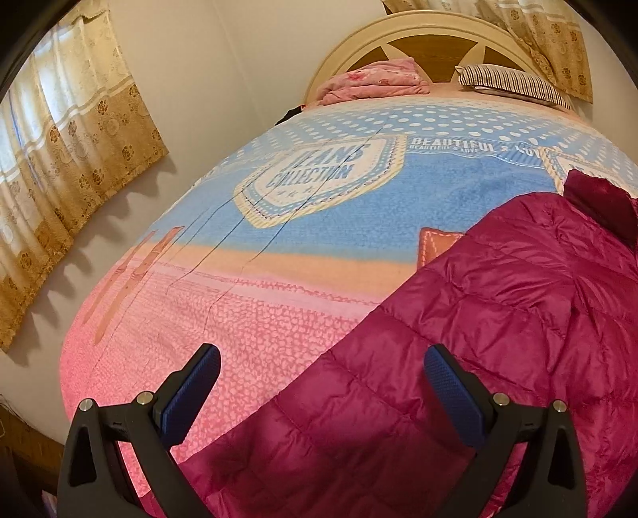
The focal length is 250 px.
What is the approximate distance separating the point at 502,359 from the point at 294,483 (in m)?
0.14

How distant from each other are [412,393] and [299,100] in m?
1.98

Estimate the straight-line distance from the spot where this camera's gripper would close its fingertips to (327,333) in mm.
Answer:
57

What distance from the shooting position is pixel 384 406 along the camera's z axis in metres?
0.12

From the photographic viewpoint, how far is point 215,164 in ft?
4.96

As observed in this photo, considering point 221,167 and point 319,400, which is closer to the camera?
point 319,400

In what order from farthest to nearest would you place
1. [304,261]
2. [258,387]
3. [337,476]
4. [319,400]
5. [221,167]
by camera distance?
[221,167]
[304,261]
[258,387]
[319,400]
[337,476]

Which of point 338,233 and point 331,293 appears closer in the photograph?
point 331,293

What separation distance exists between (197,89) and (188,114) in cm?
22.7

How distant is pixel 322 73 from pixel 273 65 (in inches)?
17.12

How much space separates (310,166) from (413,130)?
0.896 ft

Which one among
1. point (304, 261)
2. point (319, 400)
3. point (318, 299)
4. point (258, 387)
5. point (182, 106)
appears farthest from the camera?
point (182, 106)

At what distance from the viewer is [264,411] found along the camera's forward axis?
0.455 ft

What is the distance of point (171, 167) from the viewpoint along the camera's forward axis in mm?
1217

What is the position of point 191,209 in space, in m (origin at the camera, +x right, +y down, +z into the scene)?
(-0.288, -0.142, 0.473)

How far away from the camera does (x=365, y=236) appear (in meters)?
0.25

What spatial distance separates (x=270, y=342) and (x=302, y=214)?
0.18 meters

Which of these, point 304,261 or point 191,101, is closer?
point 304,261

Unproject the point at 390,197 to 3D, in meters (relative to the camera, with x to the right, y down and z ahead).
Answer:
(0.085, -0.095, 0.286)

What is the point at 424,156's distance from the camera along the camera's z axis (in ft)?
1.12

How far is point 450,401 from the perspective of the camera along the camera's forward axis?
7.8 centimetres

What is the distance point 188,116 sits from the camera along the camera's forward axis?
3.918 ft

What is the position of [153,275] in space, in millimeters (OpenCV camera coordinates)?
(-266, 3, 323)

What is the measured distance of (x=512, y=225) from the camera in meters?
0.17

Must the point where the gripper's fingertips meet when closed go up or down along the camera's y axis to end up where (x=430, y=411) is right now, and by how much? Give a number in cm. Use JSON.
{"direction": "down", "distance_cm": 4.0}

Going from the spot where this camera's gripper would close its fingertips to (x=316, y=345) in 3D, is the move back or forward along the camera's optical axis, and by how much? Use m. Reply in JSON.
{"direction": "forward", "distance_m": 0.051}

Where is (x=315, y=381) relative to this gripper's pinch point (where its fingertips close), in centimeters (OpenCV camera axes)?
(-0.4, 3.3, 1.4)
